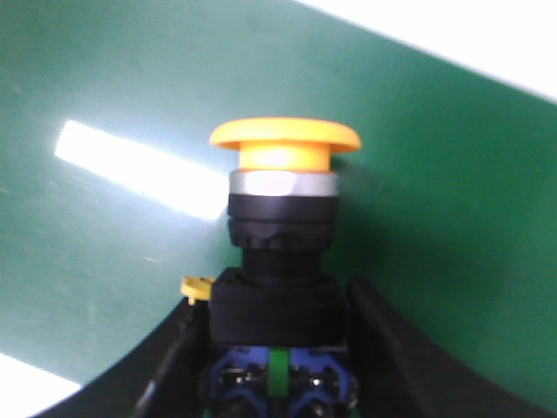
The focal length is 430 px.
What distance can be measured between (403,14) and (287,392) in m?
0.139

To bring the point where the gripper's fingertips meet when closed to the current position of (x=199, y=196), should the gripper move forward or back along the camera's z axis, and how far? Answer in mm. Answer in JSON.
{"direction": "forward", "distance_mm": 38}

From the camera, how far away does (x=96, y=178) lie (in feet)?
0.506

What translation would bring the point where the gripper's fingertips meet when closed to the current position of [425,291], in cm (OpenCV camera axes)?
(5.1, 0.1, 3.8)

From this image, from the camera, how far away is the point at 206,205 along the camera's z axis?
6.09 inches

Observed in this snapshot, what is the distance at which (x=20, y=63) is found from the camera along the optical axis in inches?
6.09

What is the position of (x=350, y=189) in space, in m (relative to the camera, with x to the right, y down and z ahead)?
(0.027, -0.003, 0.155)

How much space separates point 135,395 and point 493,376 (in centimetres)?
13.6

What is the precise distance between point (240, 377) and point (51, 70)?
127mm

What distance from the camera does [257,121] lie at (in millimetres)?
91

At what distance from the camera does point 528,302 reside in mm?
155

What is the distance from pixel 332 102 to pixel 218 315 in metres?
0.093

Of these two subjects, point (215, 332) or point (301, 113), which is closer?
point (215, 332)

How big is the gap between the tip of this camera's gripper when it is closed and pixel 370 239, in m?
0.053

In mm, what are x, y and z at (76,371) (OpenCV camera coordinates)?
(-70, 61, 152)

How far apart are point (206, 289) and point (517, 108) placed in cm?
12.9

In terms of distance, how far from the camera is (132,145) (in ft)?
0.508

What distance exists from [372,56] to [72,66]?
108 mm

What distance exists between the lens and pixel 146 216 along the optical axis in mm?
154

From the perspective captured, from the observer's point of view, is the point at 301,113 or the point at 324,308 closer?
the point at 324,308

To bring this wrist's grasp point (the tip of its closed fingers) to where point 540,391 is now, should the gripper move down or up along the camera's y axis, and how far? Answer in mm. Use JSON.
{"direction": "down", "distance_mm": 37}

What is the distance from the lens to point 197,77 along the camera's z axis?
15.6 cm

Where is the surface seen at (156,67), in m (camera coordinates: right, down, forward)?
(-0.043, -0.047, 0.155)

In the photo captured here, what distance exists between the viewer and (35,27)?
0.508ft

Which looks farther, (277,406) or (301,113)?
(301,113)
